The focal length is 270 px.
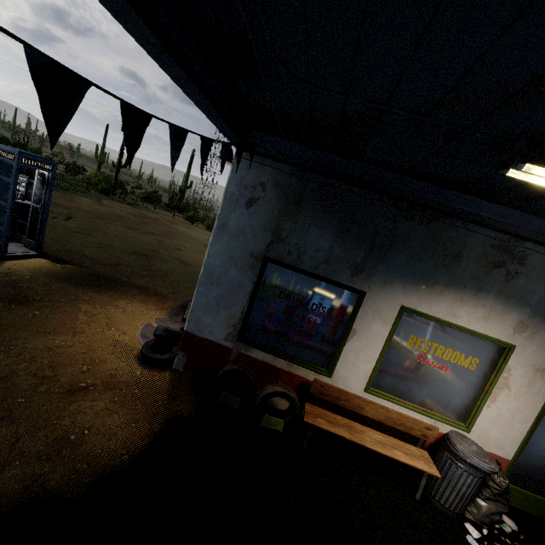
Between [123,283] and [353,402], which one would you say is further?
[123,283]

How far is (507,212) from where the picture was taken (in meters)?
3.70

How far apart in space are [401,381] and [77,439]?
4.62m

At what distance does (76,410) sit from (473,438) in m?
5.89

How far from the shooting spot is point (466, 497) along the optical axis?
3.82 meters

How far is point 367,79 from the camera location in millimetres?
1989

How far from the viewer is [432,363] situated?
4.37 meters

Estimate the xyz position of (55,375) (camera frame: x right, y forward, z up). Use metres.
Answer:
(-3.15, 3.96, -1.50)

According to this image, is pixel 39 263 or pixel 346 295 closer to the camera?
pixel 346 295

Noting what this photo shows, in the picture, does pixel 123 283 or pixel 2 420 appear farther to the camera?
pixel 123 283

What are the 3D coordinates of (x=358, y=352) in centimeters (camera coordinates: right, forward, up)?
(142, 448, -131)

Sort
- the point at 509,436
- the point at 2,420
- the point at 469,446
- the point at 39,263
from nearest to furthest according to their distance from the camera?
the point at 2,420 < the point at 469,446 < the point at 509,436 < the point at 39,263

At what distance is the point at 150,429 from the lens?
12.2 feet

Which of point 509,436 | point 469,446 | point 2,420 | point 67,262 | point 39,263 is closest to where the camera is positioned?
point 2,420

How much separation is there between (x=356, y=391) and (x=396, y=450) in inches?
37.5

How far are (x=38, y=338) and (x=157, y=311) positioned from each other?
259cm

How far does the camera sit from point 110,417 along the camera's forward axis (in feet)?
11.9

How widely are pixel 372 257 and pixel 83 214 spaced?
1730cm

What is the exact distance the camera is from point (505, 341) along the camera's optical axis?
4078mm

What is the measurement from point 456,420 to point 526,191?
3.60 metres

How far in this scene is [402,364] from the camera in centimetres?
445

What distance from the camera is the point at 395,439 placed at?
172 inches

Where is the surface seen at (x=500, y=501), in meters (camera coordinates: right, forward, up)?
(3.31, 3.96, -3.32)
